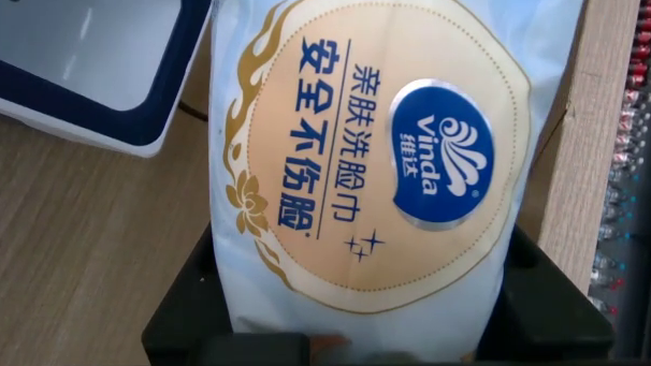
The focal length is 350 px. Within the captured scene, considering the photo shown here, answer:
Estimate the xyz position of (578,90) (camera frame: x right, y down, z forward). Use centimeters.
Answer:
(15.4, -5.6, 21.5)

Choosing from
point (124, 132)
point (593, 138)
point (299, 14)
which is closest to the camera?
point (299, 14)

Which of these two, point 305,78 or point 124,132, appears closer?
point 305,78

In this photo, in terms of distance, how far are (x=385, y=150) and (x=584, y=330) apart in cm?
5.3

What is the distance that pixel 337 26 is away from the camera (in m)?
0.060

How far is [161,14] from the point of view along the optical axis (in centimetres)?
14.3

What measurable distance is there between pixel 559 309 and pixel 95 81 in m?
0.162

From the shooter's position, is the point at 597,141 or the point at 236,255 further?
the point at 597,141

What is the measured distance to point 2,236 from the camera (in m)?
0.169

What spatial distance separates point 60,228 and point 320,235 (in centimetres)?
19.5

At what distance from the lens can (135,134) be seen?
0.158 m

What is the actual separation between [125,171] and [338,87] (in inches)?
7.99

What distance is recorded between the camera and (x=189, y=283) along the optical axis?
0.079 meters

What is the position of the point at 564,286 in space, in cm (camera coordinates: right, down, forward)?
(5.3, 2.3, 7.8)

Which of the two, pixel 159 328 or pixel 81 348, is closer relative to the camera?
pixel 159 328

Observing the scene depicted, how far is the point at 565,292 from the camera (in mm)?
77

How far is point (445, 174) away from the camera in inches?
2.55

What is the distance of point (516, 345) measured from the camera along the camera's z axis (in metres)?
0.070

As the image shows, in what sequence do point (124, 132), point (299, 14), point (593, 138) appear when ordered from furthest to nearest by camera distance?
point (593, 138) > point (124, 132) > point (299, 14)

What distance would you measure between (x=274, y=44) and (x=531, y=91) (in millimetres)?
48

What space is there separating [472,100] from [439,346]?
0.162 feet

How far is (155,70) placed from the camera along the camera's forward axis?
0.483 feet

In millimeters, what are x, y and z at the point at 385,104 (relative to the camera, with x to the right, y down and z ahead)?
(11, -14, 63)
